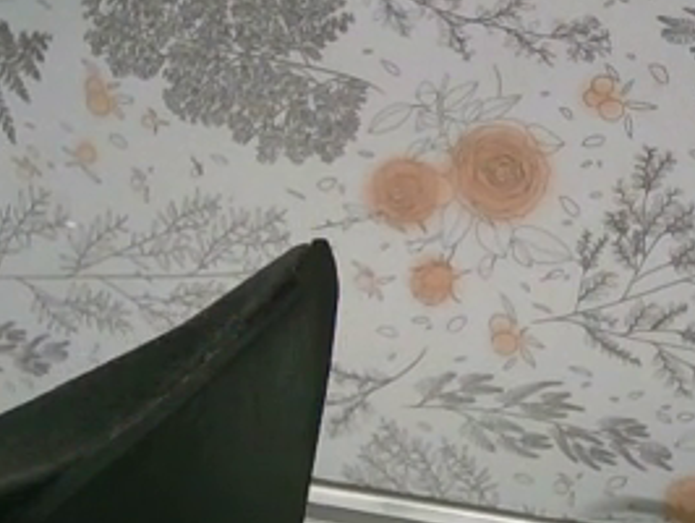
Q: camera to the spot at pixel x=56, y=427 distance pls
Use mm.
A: 89
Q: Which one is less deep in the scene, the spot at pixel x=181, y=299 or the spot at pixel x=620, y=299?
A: spot at pixel x=620, y=299
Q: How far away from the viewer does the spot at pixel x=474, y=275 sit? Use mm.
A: 421
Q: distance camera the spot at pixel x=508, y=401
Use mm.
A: 434
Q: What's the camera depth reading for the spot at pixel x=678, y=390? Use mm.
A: 403
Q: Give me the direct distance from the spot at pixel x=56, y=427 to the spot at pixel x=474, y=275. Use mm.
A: 341
